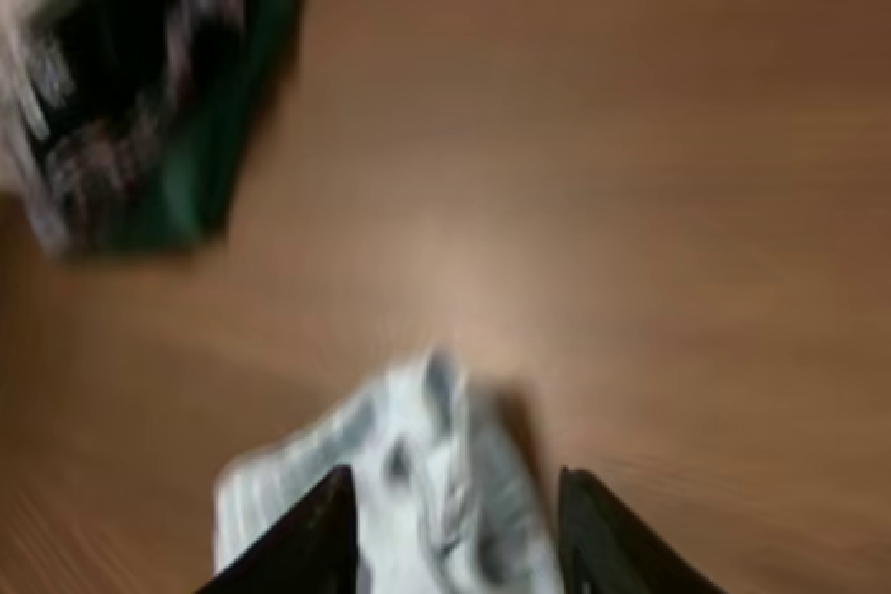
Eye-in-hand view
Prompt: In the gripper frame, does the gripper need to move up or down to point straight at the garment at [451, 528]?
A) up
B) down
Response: B

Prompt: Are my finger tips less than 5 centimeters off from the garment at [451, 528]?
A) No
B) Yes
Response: A

